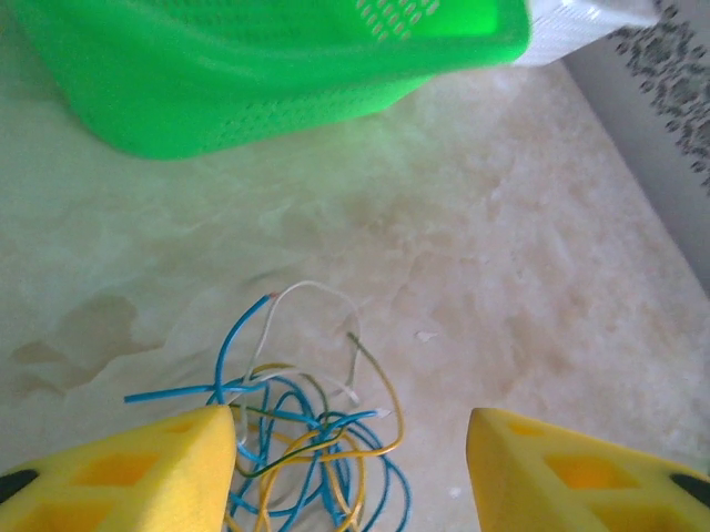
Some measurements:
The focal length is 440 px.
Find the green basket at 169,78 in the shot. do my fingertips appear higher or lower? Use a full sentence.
The fingertips are lower in the shot.

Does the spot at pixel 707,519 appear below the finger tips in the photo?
Yes.

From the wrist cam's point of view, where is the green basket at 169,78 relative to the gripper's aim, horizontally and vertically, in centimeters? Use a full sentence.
Before approaching the green basket at 169,78, the arm must first move 4.5 cm to the left and 6.8 cm up.

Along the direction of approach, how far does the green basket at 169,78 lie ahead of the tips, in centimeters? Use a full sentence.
The along-axis distance from the fingertips to the green basket at 169,78 works out to 4.6 cm.

